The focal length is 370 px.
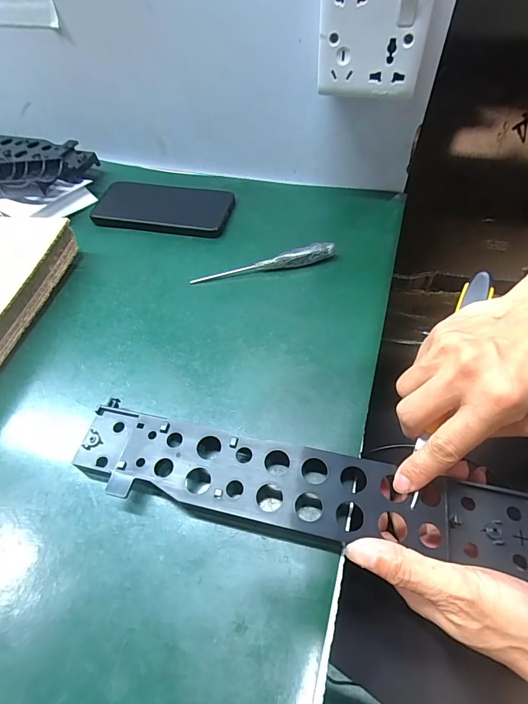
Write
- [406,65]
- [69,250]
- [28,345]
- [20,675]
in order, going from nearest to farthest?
[20,675], [406,65], [28,345], [69,250]

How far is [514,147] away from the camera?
2.889ft

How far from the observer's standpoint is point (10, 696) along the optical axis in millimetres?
210

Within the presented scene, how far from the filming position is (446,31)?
0.321 meters

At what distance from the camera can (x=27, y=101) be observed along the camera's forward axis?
489 mm

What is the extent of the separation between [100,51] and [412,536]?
1.805 feet

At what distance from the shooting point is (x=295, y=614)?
22.7 cm

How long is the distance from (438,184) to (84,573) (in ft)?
3.309

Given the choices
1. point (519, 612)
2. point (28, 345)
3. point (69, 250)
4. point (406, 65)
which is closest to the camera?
point (519, 612)

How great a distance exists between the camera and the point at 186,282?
1.293 ft

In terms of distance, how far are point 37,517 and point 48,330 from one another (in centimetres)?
17.8

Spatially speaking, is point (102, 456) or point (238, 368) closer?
point (102, 456)

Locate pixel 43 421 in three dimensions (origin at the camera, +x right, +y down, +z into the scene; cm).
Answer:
(-18.4, 5.8, 31.0)

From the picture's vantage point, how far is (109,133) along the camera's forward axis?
49.7 cm

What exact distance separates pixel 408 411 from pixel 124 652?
0.224m

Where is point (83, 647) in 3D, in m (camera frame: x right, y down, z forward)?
(-0.108, 0.177, 0.221)

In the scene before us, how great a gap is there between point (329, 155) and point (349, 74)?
0.119 meters

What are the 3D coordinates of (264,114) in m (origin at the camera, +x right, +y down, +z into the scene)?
(0.000, -0.273, 0.430)

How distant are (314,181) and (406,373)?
0.319 metres

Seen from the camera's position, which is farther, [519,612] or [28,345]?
[28,345]

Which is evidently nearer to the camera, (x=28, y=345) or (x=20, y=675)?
(x=20, y=675)

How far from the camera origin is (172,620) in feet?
0.742

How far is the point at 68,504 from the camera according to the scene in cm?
27.1
